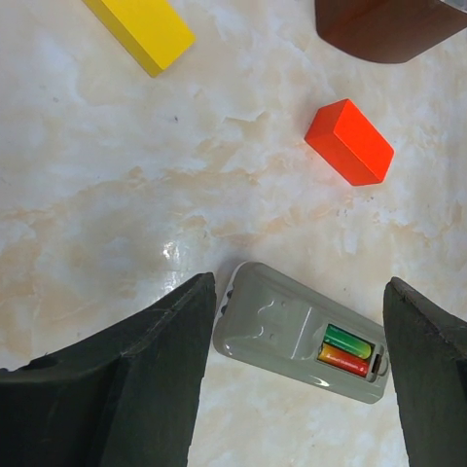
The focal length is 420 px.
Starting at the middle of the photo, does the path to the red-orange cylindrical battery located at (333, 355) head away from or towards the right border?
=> towards
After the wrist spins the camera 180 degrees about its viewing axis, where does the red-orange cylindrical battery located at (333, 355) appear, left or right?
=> left
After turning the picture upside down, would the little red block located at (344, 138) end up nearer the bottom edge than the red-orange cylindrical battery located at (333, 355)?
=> yes
